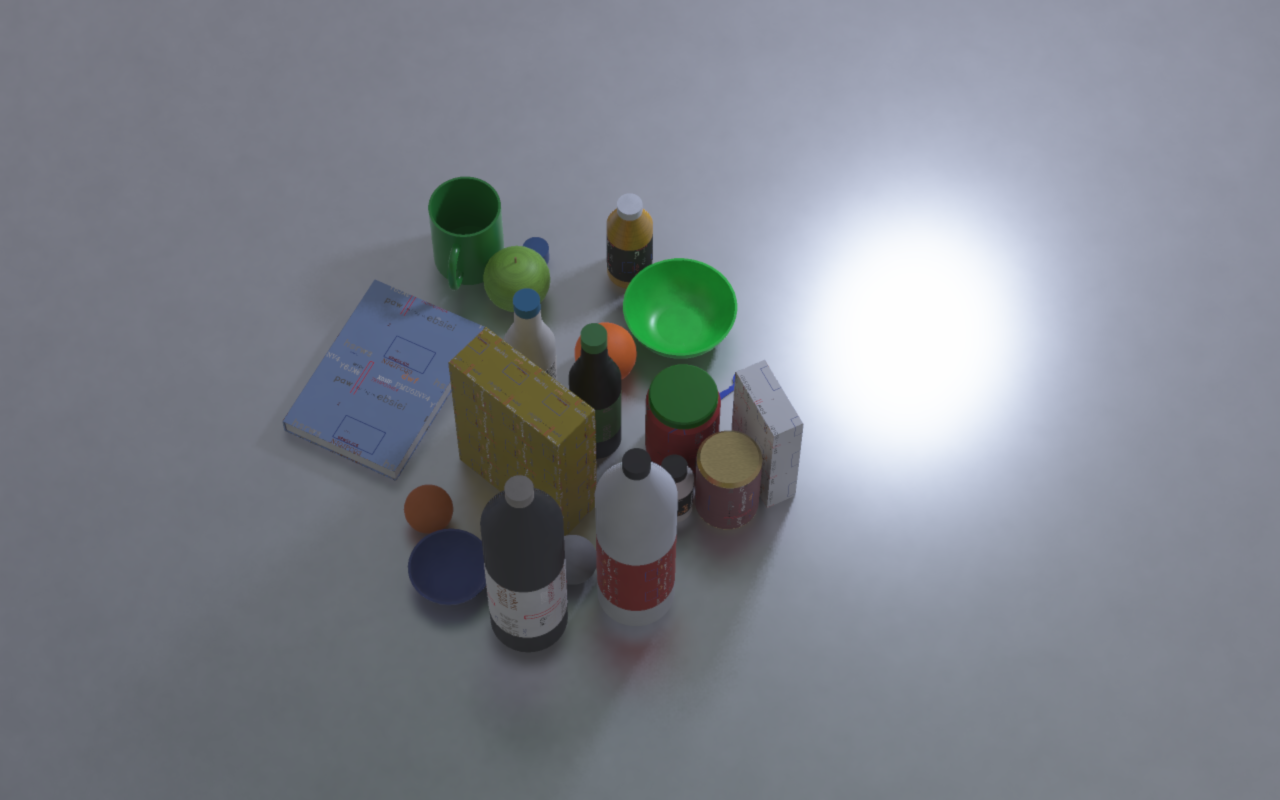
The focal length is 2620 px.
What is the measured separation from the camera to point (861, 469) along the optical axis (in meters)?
3.07

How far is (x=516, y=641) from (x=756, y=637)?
27.1 centimetres

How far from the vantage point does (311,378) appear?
3.10 meters

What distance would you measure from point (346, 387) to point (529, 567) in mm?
444

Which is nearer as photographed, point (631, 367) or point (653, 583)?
point (653, 583)

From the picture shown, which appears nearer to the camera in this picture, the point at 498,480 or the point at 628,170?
the point at 498,480

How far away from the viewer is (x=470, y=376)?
2.87m

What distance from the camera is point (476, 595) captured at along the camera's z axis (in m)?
2.95

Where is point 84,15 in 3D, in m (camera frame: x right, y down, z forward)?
(-0.719, -0.498, 3.396)

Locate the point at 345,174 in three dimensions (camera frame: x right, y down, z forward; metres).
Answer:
(-0.367, -0.281, 3.273)

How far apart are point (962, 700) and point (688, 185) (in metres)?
0.76

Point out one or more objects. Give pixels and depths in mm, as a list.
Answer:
- box [523,425]: 2852 mm

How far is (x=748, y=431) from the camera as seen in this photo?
2.98 metres

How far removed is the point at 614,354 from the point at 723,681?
16.22 inches

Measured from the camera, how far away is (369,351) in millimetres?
3118

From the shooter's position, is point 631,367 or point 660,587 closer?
point 660,587

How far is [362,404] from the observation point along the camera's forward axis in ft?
10.11

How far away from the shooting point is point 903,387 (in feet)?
10.24
